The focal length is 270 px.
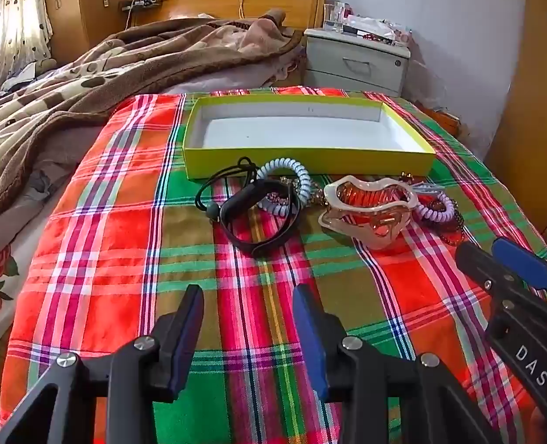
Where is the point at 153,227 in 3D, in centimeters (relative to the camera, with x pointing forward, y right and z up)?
(20.3, -9.7, -0.5)

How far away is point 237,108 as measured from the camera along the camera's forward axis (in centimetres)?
34.9

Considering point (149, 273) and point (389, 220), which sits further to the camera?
point (389, 220)

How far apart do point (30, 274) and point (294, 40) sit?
1044 mm

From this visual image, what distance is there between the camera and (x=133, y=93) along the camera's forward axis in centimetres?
48.5

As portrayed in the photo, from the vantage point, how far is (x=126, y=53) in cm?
85.3

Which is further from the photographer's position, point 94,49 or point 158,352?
point 94,49

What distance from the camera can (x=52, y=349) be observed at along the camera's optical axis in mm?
117

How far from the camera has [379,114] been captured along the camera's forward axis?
376mm

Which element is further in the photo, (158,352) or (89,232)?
(89,232)

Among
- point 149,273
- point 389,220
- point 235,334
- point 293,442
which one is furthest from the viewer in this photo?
point 389,220

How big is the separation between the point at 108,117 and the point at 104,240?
0.379m

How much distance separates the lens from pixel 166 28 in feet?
3.526

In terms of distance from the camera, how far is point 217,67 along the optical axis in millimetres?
605

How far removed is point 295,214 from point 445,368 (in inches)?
6.04

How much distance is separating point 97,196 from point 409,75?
127.8 cm

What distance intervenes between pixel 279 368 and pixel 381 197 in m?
0.155

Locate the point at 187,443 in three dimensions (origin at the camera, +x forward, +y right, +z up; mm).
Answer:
(99, -41, -116)

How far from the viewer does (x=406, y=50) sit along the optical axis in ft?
2.504

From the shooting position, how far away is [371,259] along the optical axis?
0.649ft

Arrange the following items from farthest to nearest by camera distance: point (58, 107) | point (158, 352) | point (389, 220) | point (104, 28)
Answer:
point (104, 28) > point (58, 107) > point (389, 220) > point (158, 352)

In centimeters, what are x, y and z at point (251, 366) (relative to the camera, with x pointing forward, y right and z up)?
(13.7, -1.1, -8.2)

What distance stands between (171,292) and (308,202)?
132mm
